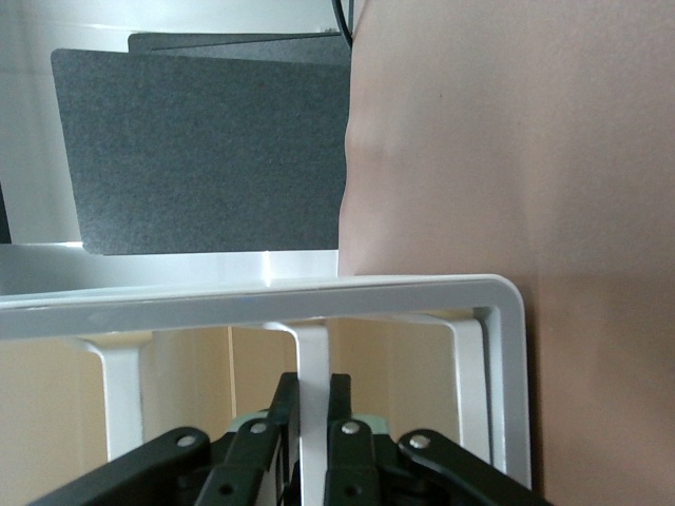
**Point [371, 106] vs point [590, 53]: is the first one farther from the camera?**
Yes.

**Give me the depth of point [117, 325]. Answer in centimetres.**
13.5

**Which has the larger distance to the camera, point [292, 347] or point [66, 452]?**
point [292, 347]

